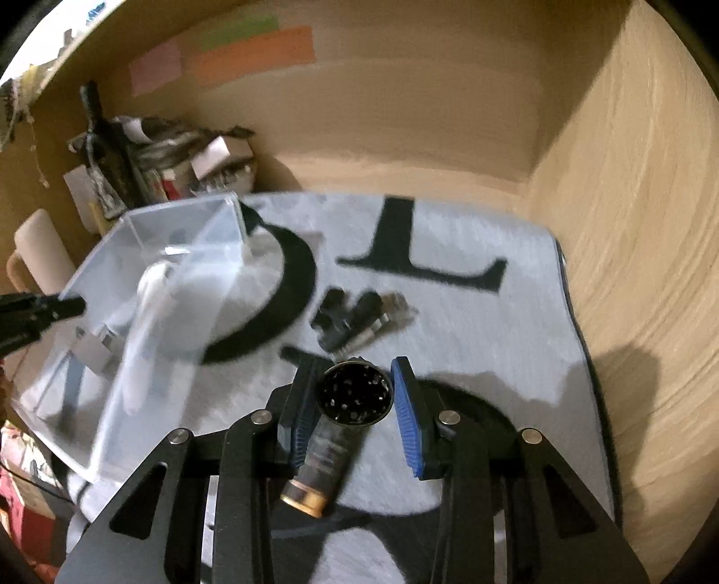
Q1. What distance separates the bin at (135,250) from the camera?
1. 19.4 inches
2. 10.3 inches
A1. 2.

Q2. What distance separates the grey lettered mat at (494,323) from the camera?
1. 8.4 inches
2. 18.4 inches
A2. 1.

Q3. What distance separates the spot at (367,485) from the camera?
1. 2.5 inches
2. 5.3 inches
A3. 2.

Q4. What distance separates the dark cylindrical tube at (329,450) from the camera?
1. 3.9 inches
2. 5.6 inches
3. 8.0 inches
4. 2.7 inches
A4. 2.

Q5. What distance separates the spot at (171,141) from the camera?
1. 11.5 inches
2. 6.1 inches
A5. 1.

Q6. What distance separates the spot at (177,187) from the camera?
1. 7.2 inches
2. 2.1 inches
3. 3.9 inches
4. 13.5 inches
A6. 4.

